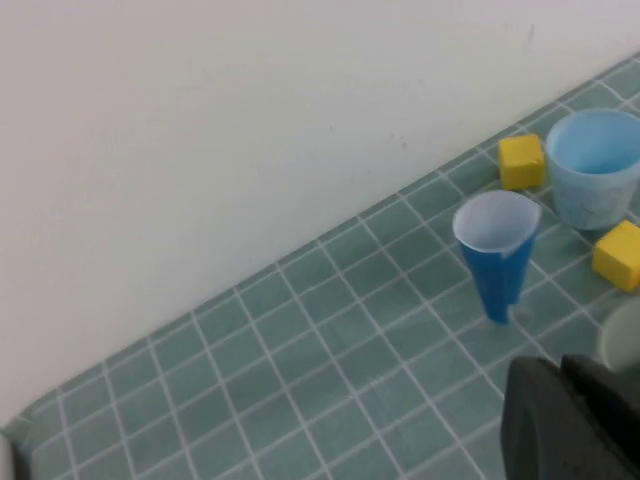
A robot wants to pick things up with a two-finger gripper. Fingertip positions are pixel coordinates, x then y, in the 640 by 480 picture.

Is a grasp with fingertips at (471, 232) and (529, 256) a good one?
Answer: No

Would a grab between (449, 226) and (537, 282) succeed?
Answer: Yes

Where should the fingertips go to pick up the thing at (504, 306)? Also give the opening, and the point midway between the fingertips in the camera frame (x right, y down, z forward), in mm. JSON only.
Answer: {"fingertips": [[442, 251], [557, 240]], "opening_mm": 79, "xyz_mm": [127, 1, 441]}

